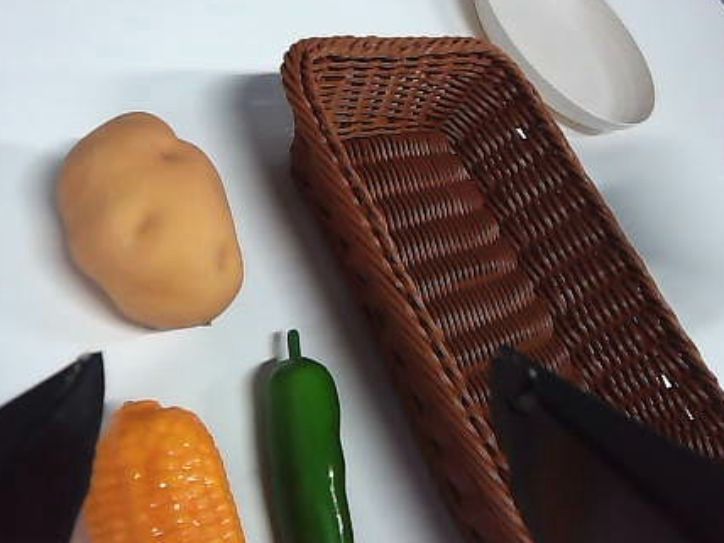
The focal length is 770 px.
How far to the left or right of where the gripper is pointing is the brown wicker basket at [476, 237]?
1. right: 106 millimetres
2. left: 106 millimetres
Answer: 1. right: 106 millimetres
If the hand keeps moving straight where it points, how far until the fingertips are level with the brown wicker basket at [476, 237]?
1. 146 millimetres
2. 311 millimetres
3. 213 millimetres
4. 100 millimetres
Answer: 2. 311 millimetres
Lateral shift needed to align the end effector with the potato at [141, 195]?
1. left: 60 millimetres
2. right: 60 millimetres
Answer: 1. left: 60 millimetres
What left-right and up-down translation of the end effector aligns it with the corn at [159, 515], leaving depth alone?
1. right: 44 millimetres and down: 103 millimetres
2. left: 44 millimetres and up: 103 millimetres
3. right: 44 millimetres and up: 103 millimetres
4. left: 44 millimetres and down: 103 millimetres
Answer: 4. left: 44 millimetres and down: 103 millimetres
How much more forward travel do the fingers need to be level with the corn at [159, 515]?
1. 38 millimetres
2. 83 millimetres
Answer: 2. 83 millimetres
